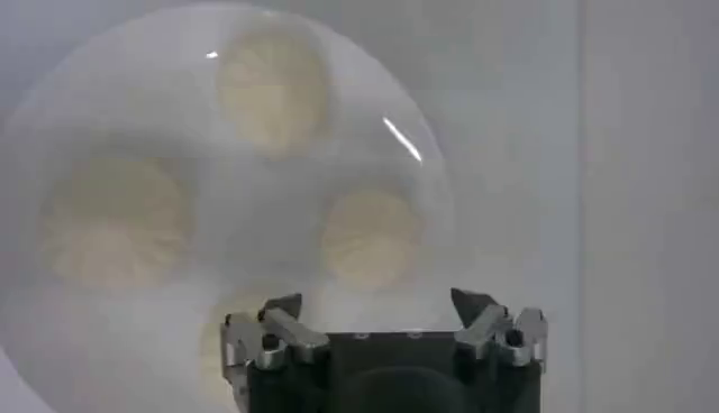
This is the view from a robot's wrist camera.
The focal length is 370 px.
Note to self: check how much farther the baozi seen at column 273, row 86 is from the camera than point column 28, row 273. ~6.1 cm.
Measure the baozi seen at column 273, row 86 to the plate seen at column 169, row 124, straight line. ~7.8 cm.
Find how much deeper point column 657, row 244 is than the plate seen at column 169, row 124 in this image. ~19.9 cm.
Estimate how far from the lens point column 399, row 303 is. ~31.1 cm.
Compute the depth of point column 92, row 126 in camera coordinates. ~22.8 cm.
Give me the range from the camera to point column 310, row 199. ~28.7 cm.
